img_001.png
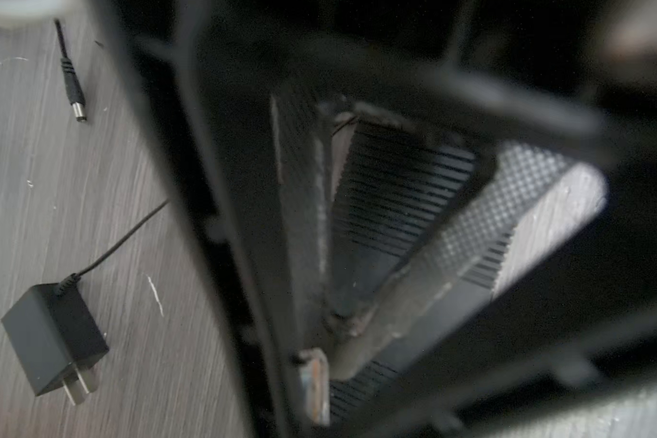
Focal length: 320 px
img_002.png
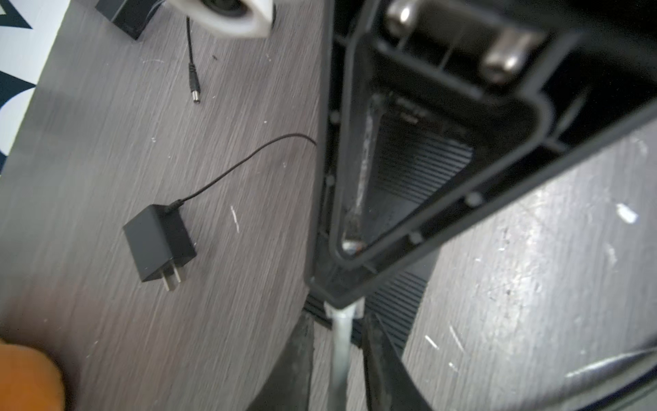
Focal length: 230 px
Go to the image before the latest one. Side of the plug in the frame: left.
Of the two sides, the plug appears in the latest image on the left.
